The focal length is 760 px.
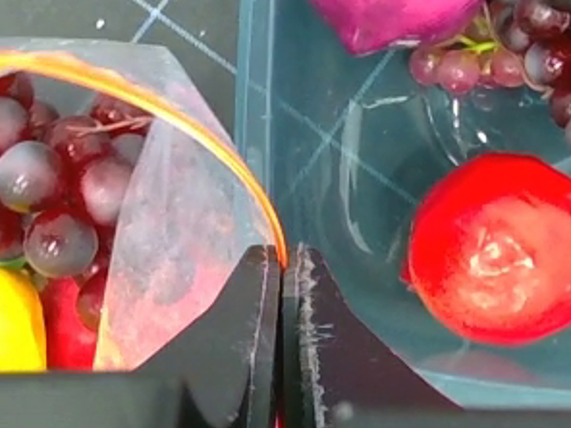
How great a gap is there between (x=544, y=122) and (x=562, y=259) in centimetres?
9.5

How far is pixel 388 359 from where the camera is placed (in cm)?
8.9

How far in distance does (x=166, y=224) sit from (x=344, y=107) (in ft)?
0.61

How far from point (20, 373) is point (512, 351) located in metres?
0.34

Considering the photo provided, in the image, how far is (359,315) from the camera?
13.89 inches

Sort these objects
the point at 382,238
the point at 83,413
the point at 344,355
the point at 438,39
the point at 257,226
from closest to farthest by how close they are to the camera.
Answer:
1. the point at 83,413
2. the point at 344,355
3. the point at 257,226
4. the point at 438,39
5. the point at 382,238

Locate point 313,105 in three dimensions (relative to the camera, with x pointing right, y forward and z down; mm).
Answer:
(13, 358, -52)

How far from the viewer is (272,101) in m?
0.29

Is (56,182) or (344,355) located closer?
(344,355)

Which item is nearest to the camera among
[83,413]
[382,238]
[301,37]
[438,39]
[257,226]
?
[83,413]

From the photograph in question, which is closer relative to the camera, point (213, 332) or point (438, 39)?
point (213, 332)

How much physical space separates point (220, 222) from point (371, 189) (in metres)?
0.19

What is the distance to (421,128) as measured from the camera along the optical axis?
353mm

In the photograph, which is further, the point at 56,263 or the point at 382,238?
the point at 382,238

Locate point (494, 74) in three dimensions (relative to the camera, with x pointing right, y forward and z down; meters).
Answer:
(0.090, 0.320, -0.060)

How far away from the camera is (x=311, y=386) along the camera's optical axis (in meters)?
0.08

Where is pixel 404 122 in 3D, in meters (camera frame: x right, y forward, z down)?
(0.056, 0.354, -0.043)

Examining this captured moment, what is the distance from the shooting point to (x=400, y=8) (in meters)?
0.27

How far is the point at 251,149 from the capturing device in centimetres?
28.3

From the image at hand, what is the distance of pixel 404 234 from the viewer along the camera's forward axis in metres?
0.35

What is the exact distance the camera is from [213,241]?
17.6cm

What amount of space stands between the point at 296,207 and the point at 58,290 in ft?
0.45

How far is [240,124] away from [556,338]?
0.586 feet
